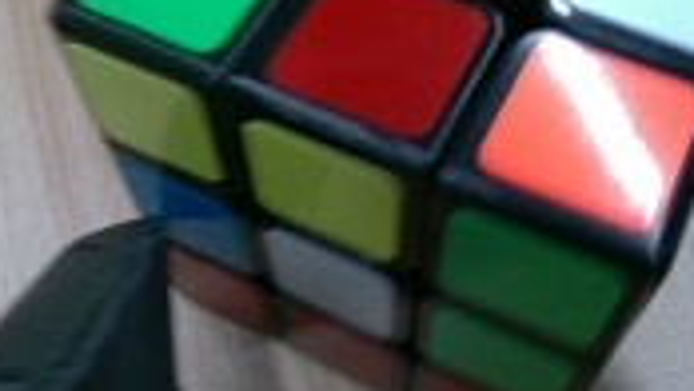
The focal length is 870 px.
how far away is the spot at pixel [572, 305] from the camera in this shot ~6.1 centimetres
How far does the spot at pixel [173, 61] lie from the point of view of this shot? ~6.5 centimetres
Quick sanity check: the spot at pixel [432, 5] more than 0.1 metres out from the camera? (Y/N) N
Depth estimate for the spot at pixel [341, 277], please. ~8.9 centimetres
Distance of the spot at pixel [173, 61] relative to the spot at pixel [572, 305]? ~3.4 centimetres
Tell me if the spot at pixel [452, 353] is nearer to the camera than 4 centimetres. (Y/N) N
